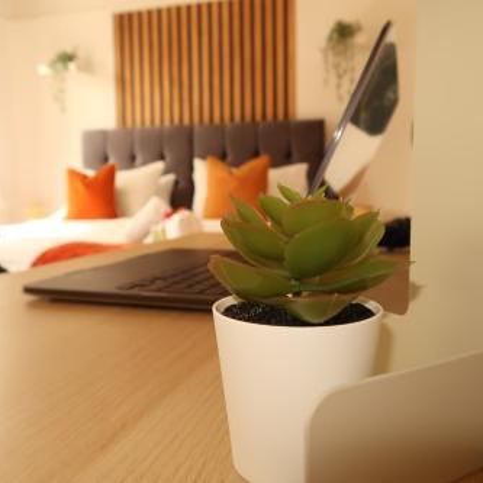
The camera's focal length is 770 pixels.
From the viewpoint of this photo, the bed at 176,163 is 4.51 m away.
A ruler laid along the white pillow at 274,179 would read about 0.59 m.
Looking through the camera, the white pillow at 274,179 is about 4.00 m away.
